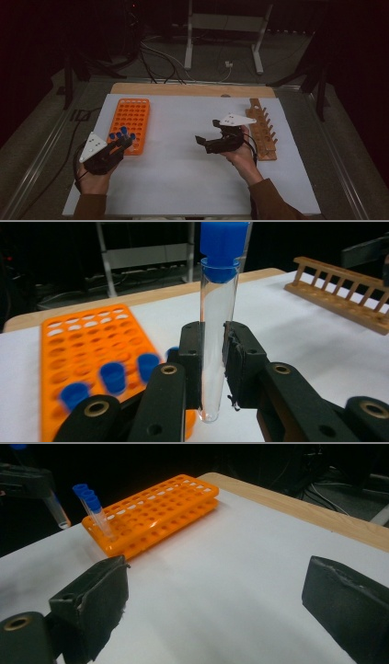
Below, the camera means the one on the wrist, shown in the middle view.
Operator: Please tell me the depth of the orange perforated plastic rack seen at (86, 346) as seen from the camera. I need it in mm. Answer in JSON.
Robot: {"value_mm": 252}
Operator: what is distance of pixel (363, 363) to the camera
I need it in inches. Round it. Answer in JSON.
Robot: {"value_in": 13}
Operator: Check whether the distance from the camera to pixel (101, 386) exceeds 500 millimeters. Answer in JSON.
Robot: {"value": false}
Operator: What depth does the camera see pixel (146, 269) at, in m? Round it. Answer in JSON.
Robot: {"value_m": 2.20}
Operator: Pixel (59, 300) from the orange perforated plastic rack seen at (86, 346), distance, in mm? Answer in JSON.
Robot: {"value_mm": 1747}
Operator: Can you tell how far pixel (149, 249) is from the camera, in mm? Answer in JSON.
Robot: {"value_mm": 1695}
